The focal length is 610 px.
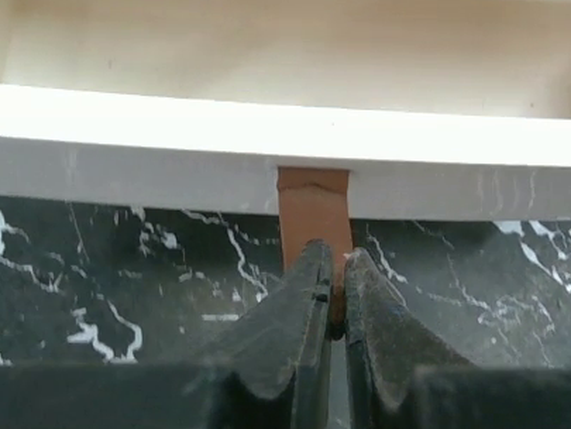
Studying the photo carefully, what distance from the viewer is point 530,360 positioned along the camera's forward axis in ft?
0.968

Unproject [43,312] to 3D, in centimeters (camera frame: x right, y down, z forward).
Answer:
(-11.2, 4.5, 29.9)

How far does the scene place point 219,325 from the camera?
0.299 metres

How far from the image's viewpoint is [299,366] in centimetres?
7.8

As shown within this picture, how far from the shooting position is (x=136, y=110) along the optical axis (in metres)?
0.146

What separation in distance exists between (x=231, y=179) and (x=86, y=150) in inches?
1.50

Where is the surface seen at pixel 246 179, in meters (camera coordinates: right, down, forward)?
(-0.010, -0.010, 0.168)

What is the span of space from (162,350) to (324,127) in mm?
185

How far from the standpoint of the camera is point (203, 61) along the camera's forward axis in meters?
0.232

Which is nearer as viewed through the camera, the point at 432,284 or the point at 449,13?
the point at 449,13

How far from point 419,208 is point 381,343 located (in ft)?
0.385

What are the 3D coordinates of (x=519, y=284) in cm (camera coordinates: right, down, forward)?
(12.0, 3.6, 30.3)

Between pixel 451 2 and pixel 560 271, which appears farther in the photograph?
pixel 560 271

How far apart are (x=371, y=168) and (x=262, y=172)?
0.029 meters

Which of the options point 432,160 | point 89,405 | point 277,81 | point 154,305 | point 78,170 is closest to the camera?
point 89,405

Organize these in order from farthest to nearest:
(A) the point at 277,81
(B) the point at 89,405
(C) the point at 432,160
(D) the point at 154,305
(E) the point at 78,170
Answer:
(D) the point at 154,305
(A) the point at 277,81
(E) the point at 78,170
(C) the point at 432,160
(B) the point at 89,405

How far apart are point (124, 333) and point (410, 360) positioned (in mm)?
238

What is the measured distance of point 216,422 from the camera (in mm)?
37

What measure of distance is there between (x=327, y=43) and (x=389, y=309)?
0.157 meters

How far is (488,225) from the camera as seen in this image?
0.309m

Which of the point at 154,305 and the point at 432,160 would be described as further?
the point at 154,305

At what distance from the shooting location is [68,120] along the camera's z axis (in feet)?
0.478

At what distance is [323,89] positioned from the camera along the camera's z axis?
23.0 cm
